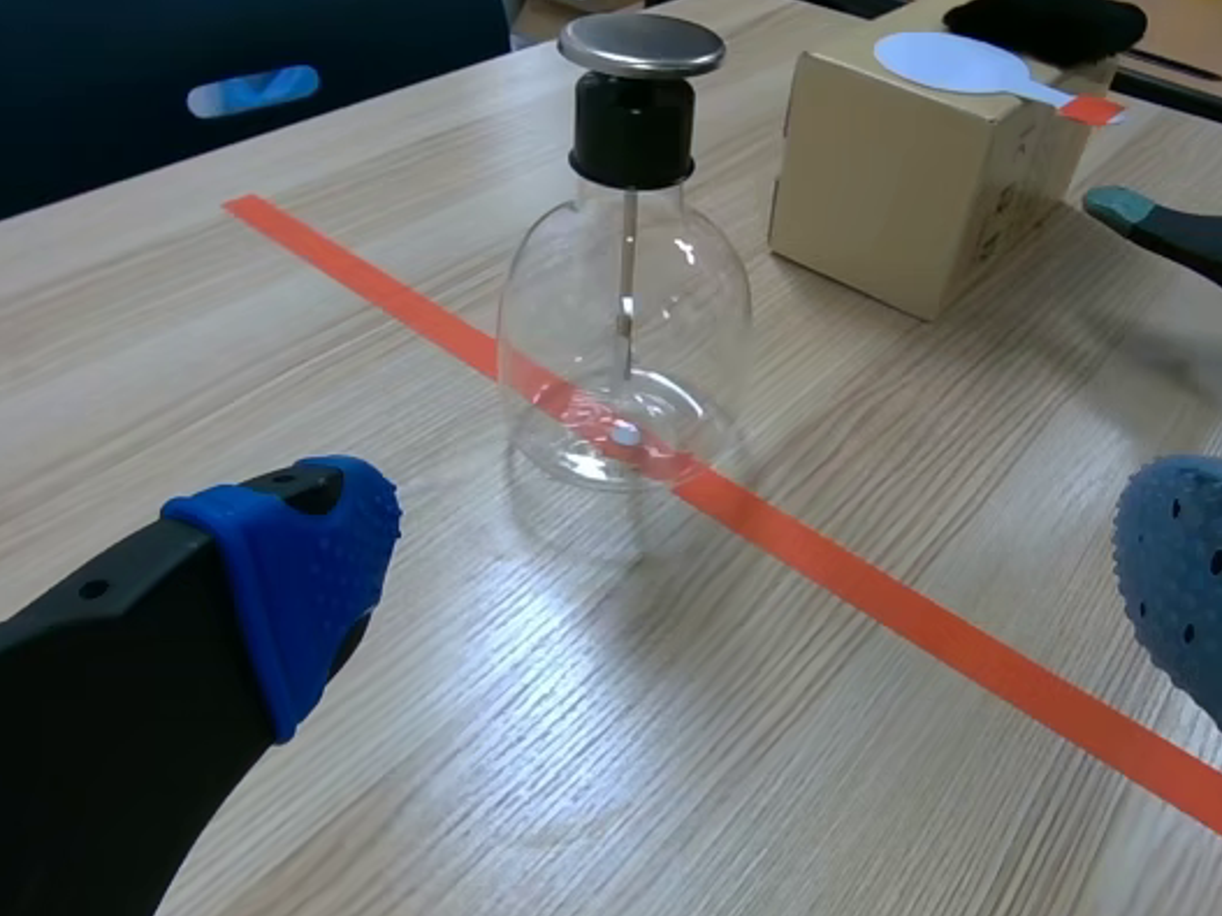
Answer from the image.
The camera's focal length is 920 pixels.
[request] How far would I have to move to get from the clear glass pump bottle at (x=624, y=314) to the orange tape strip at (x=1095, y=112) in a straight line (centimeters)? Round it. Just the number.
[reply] 22
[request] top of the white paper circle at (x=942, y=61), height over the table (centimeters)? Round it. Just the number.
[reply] 11
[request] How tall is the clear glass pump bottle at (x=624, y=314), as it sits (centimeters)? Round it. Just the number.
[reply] 16
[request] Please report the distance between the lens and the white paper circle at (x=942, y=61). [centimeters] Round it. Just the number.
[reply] 40
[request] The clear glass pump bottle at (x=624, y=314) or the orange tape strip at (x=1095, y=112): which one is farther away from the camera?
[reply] orange tape strip
